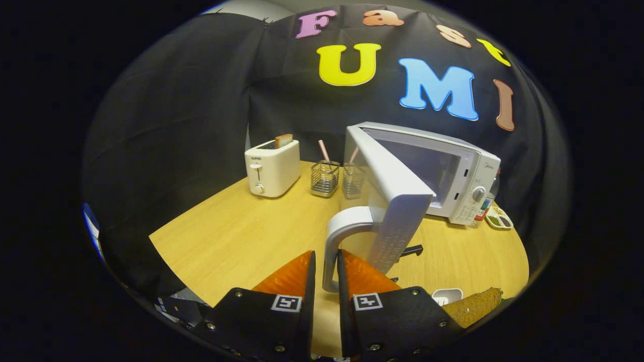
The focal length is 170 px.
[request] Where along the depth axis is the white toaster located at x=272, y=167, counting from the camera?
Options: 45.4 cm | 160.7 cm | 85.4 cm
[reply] 45.4 cm
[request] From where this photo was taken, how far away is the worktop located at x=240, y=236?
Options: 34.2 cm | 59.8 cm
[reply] 34.2 cm
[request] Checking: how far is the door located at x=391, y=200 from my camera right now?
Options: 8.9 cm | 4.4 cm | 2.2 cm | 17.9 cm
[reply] 8.9 cm
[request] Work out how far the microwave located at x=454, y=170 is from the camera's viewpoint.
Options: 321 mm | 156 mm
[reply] 321 mm
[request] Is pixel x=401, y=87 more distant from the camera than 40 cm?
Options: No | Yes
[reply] Yes
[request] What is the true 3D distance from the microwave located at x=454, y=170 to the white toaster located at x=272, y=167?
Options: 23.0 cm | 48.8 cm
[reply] 48.8 cm
